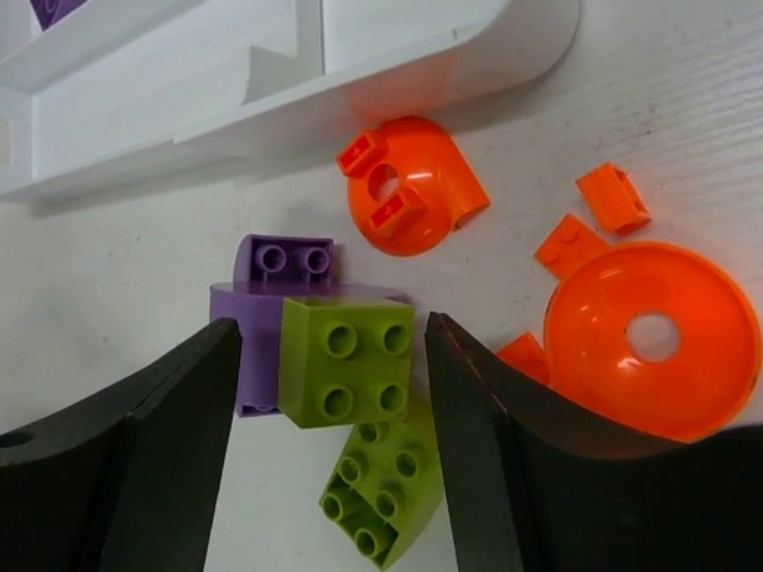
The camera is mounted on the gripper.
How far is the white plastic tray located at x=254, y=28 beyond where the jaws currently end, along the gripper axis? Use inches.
Approx. 5.8 inches.
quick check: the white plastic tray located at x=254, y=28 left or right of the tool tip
That's left.
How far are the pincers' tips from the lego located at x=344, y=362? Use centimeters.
Around 1.5 centimeters, I'd say.
